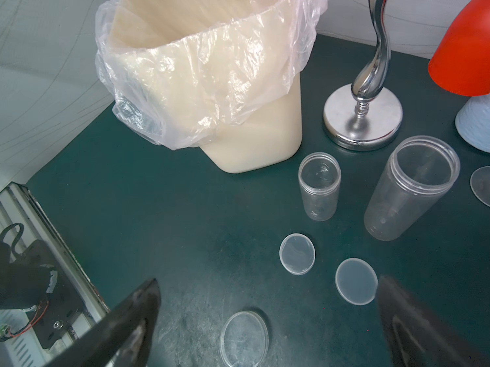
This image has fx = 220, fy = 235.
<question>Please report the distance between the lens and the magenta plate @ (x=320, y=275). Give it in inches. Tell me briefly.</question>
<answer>This photo doesn't show any magenta plate.</answer>
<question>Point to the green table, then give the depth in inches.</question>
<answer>(x=182, y=211), 16.7 inches</answer>
